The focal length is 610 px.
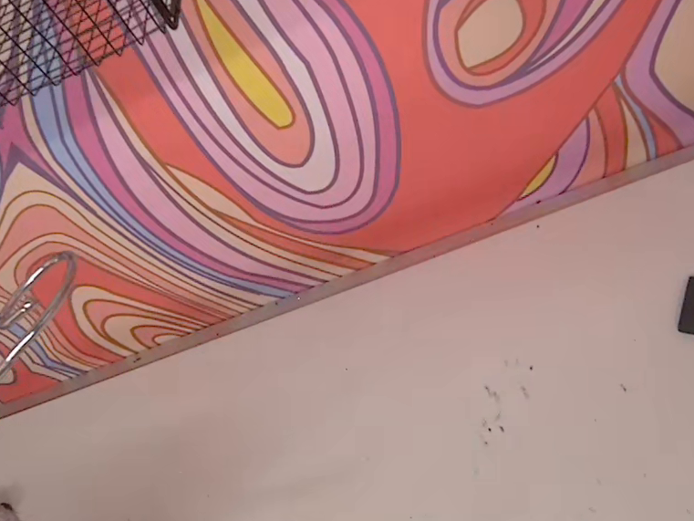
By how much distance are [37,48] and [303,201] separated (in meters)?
0.263

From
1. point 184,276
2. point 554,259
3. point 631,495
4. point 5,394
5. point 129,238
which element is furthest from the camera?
point 5,394

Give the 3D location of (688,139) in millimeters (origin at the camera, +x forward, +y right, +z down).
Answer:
(589, 331, -111)

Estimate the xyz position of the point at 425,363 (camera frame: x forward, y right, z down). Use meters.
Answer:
(0.559, 0.070, 0.087)

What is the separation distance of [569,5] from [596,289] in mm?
223

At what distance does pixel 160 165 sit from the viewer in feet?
1.905

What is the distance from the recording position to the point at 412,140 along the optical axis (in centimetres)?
57.5

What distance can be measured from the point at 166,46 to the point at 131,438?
0.387 metres

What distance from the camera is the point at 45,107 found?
0.533 m

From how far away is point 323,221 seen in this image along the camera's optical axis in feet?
2.088

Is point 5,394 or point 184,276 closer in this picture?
point 184,276

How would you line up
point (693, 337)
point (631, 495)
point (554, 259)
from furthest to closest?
point (554, 259) → point (693, 337) → point (631, 495)

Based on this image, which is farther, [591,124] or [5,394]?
[5,394]

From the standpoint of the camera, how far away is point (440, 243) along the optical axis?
64.7 centimetres

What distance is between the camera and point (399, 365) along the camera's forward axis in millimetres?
569

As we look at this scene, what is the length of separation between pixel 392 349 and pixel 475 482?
145 mm

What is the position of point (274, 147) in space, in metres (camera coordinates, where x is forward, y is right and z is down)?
(0.572, -0.068, -0.100)

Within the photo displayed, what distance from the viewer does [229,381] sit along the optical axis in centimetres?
64.6

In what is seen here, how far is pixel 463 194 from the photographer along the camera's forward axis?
2.035 feet

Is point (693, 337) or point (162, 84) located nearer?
point (693, 337)

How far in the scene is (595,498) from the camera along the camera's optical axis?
17.14 inches

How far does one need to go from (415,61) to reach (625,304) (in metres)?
0.260

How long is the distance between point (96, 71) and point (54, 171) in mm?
116
